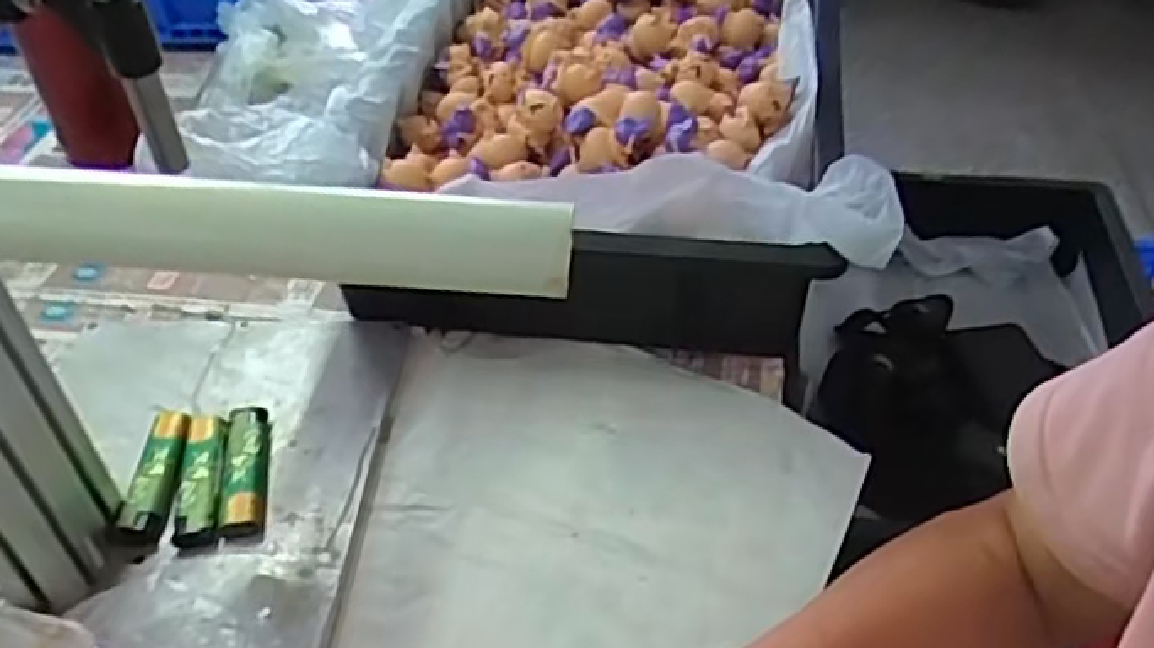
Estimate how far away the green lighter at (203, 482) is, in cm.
51.4
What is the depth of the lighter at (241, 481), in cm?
51.6
